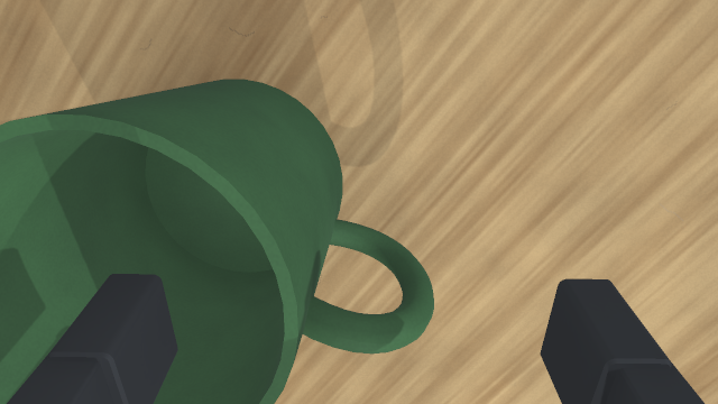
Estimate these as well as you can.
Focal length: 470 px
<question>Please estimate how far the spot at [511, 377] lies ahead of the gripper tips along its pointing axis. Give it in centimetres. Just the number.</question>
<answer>9</answer>
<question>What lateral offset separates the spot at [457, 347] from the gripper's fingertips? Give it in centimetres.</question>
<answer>5 right</answer>
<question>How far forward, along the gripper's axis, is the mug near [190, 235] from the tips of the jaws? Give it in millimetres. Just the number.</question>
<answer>104</answer>
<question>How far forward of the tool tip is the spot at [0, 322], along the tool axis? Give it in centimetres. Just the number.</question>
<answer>2</answer>
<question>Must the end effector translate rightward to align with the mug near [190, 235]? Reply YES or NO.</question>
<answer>NO</answer>
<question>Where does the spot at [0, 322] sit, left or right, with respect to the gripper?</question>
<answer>left</answer>
